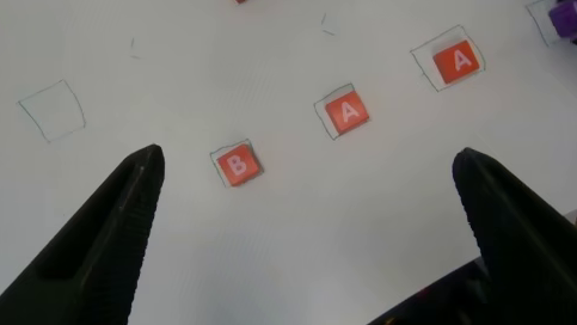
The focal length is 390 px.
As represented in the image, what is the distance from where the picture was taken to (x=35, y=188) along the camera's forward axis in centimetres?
36.0

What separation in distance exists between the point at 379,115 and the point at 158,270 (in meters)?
0.259

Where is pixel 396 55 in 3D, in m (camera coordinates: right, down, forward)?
(0.104, -0.103, 0.378)

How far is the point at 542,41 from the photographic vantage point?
38.5 cm

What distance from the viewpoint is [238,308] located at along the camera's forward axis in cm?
36.2

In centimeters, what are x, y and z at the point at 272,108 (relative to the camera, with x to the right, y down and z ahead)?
(-1.5, -5.2, 37.1)

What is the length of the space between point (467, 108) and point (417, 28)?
0.300 ft

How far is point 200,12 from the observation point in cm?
37.2

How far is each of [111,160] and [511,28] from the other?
408mm

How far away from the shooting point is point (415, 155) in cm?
37.5

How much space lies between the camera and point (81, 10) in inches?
14.50

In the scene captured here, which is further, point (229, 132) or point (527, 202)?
point (229, 132)

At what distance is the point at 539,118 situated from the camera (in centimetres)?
38.1

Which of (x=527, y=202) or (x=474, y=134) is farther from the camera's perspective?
(x=474, y=134)

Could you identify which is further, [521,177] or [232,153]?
[521,177]

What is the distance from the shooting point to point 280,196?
1.208 feet

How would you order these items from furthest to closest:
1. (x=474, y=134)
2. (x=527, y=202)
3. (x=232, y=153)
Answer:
(x=474, y=134) → (x=232, y=153) → (x=527, y=202)

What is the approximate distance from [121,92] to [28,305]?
1.090 ft

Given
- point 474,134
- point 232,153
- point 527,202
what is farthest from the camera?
point 474,134

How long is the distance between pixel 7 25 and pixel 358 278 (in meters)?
0.418

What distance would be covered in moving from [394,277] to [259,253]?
0.131 metres

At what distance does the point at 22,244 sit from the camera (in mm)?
357

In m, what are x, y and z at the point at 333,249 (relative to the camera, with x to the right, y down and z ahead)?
(0.043, 0.083, 0.368)
